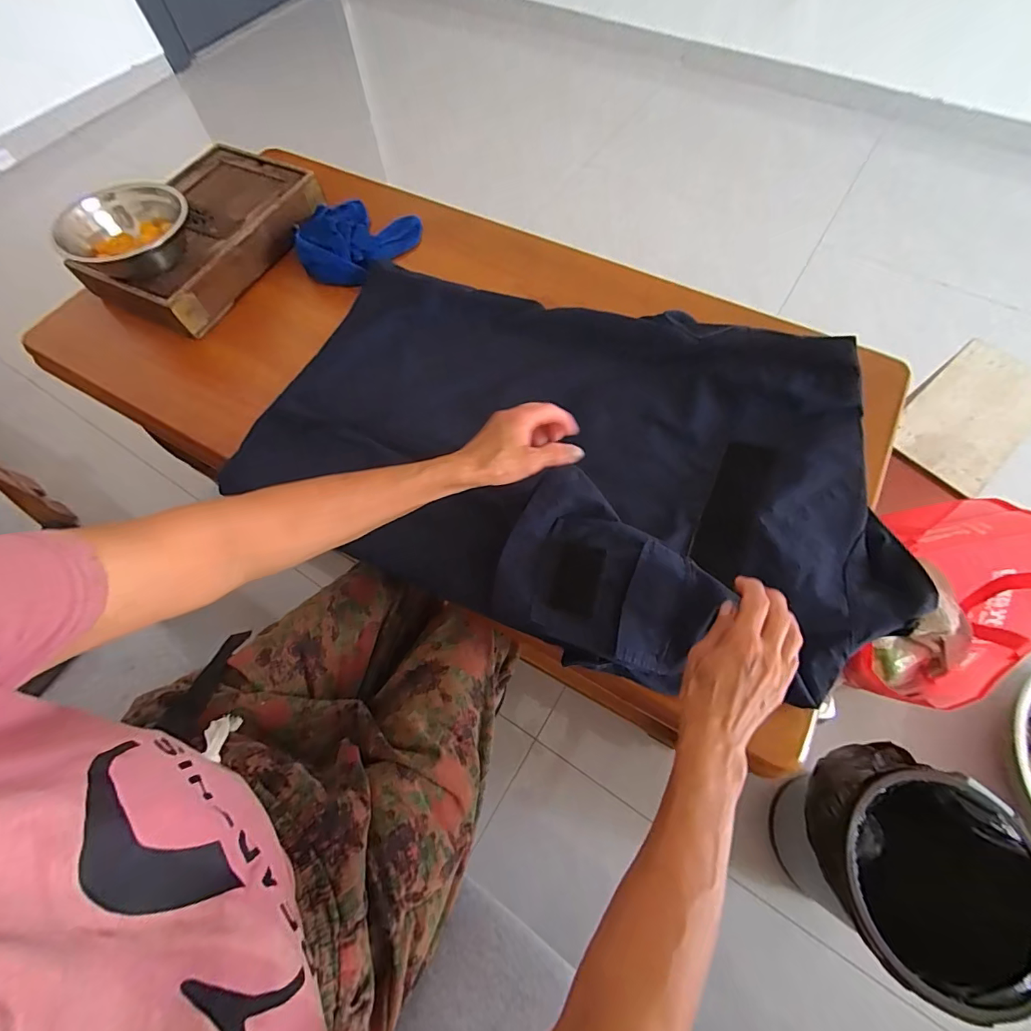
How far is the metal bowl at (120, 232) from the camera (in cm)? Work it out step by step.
Opposite edges: (51, 228), (184, 228)
True size ≈ 19.0 cm
Size in pixels = 184 - 51 = 133 px
Focal length ≈ 460 px
Depth = focal length × true size / size in pixels = 460 × 19.0 / 133 = 65.7 cm
